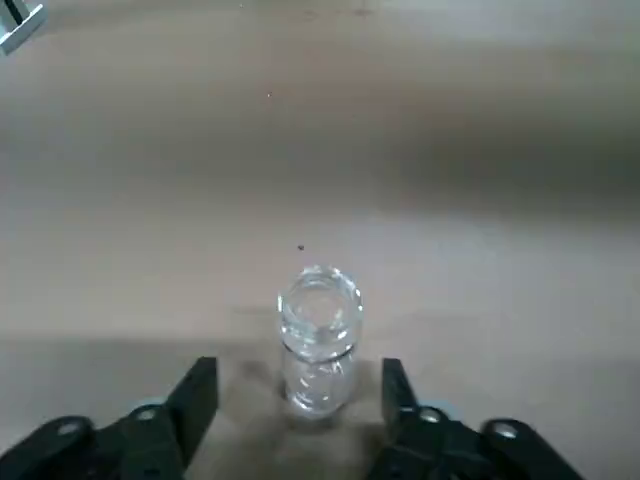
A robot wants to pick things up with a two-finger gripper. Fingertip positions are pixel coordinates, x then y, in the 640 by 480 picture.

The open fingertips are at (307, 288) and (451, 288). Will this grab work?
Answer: No

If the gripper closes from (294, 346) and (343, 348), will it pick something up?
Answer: No

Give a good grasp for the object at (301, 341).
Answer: [[256, 347], [381, 346]]

